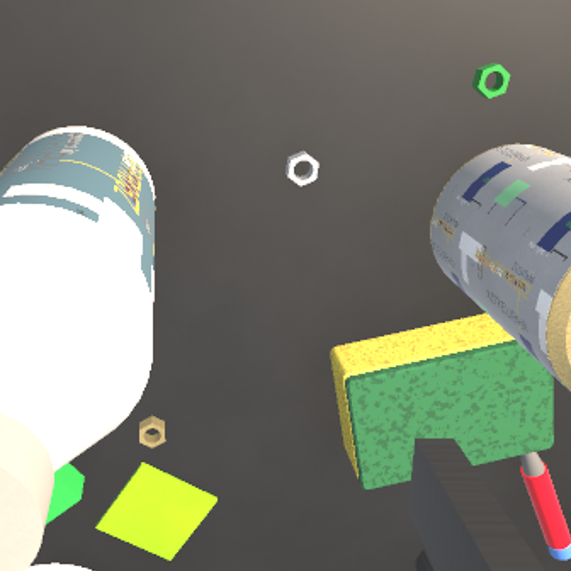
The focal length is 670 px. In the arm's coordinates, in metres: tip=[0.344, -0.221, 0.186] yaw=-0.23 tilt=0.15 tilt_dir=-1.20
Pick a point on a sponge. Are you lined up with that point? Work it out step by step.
Sponge: at (440, 396)
Spot straight below the gripper: (160, 211)
Offset right in the image ≈ 0.129 m
Offset up in the image ≈ -0.080 m
Image right, in the arm's axes = (cos(yaw), sin(yaw)) = (cos(-0.23), sin(-0.23)) = (0.974, -0.228)
Image up, in the arm's axes = (-sin(yaw), cos(yaw)) = (0.228, 0.974)
Move = offset right × image right + offset up × image up = 0.129 × (0.974, -0.228) + (-0.080) × (0.228, 0.974) = (0.107, -0.107) m
Target = tip + move = (0.344, -0.221) + (0.107, -0.107) = (0.451, -0.328) m
Distance to move = √(0.107² + (-0.107)²) = 0.151 m
Lined up (within 0.02 m)? 0.151 ≥ 0.02, so no
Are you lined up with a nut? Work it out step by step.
Nut: at (305, 177)
Spot straight below the gripper: (160, 211)
Offset right in the image ≈ 0.064 m
Offset up in the image ≈ 0.016 m
Image right, in the arm's axes = (cos(yaw), sin(yaw)) = (cos(-0.23), sin(-0.23)) = (0.974, -0.228)
Image up, in the arm's axes = (-sin(yaw), cos(yaw)) = (0.228, 0.974)
Move = offset right × image right + offset up × image up = 0.064 × (0.974, -0.228) + 0.016 × (0.228, 0.974) = (0.066, 0.001) m
Target = tip + move = (0.344, -0.221) + (0.066, 0.001) = (0.410, -0.220) m
Distance to move = √(0.066² + 0.001²) = 0.066 m
Lined up (within 0.02 m)? 0.066 ≥ 0.02, so no
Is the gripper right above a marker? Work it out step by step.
Marker: at (546, 507)
Spot straight below the gripper: (160, 211)
Offset right in the image ≈ 0.210 m
Offset up in the image ≈ -0.168 m
Image right, in the arm's axes = (cos(yaw), sin(yaw)) = (cos(-0.23), sin(-0.23)) = (0.974, -0.228)
Image up, in the arm's axes = (-sin(yaw), cos(yaw)) = (0.228, 0.974)
Move = offset right × image right + offset up × image up = 0.210 × (0.974, -0.228) + (-0.168) × (0.228, 0.974) = (0.166, -0.212) m
Target = tip + move = (0.344, -0.221) + (0.166, -0.212) = (0.510, -0.433) m
Distance to move = √(0.166² + (-0.212)²) = 0.269 m
Lined up (within 0.02 m)? 0.269 ≥ 0.02, so no
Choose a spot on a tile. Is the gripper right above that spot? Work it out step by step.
Tile: at (157, 512)
Spot straight below the gripper: (160, 211)
Offset right in the image ≈ -0.004 m
Offset up in the image ≈ -0.167 m
Image right, in the arm's axes = (cos(yaw), sin(yaw)) = (cos(-0.23), sin(-0.23)) = (0.974, -0.228)
Image up, in the arm's axes = (-sin(yaw), cos(yaw)) = (0.228, 0.974)
Move = offset right × image right + offset up × image up = -0.004 × (0.974, -0.228) + (-0.167) × (0.228, 0.974) = (-0.042, -0.162) m
Target = tip + move = (0.344, -0.221) + (-0.042, -0.162) = (0.302, -0.383) m
Distance to move = √((-0.042)² + (-0.162)²) = 0.167 m
Lined up (within 0.02 m)? 0.167 ≥ 0.02, so no
